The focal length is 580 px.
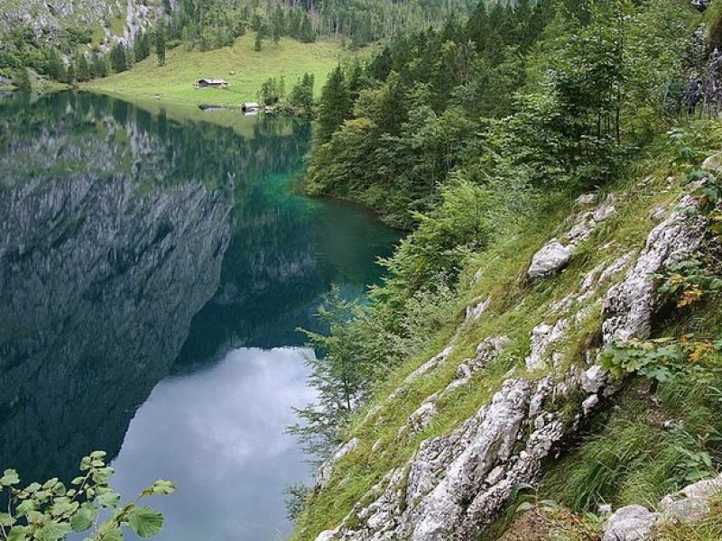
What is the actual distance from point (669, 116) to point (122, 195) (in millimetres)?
65589

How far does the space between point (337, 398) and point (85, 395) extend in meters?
18.0

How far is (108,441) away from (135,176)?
54372 mm

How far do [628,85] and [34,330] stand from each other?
36.6 m

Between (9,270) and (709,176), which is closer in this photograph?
(709,176)

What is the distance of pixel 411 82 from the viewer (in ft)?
196

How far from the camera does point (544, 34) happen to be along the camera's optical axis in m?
52.3

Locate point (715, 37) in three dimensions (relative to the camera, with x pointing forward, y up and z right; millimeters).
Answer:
(12470, 4988, 7570)

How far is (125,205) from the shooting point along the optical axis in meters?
64.7

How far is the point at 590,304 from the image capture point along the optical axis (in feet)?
25.0

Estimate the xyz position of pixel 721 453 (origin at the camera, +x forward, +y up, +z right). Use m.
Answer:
(4.59, -1.44, 2.84)

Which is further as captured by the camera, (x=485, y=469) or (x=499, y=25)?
(x=499, y=25)

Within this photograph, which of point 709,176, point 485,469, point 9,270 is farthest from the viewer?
point 9,270

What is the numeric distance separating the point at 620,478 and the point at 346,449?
6.95 metres

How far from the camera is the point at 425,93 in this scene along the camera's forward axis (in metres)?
55.1

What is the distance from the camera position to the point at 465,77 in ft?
187

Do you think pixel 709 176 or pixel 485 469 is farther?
pixel 485 469

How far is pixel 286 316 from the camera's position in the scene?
40214 millimetres

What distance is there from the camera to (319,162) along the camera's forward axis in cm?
6548

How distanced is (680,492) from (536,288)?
242 inches

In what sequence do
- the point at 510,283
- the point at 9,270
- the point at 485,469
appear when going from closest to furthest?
the point at 485,469 < the point at 510,283 < the point at 9,270

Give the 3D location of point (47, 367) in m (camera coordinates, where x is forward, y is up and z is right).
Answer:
(32.36, -5.51, -17.82)

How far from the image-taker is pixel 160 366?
3460cm
